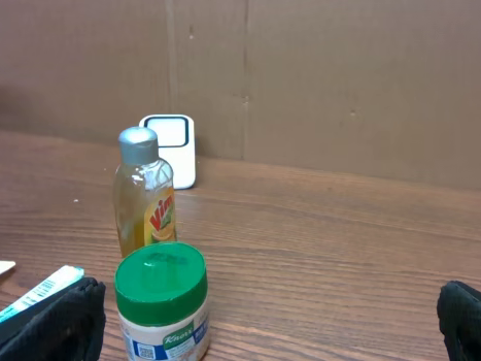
The real-world width of the ribbed green screw lid is close to six centimetres.
From where the picture was taken, the ribbed green screw lid is about twenty-five centimetres away.
